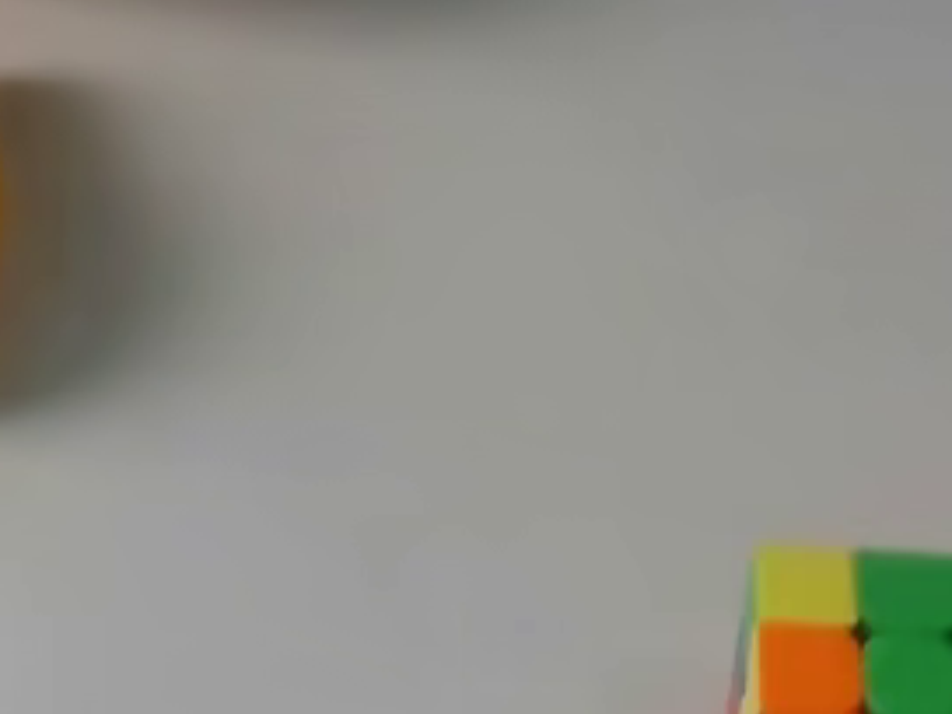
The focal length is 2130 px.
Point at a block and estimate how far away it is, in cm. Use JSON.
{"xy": [810, 666], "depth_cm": 33.3}
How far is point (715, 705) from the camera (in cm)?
41.5
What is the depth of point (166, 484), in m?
0.449
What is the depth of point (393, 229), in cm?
49.6
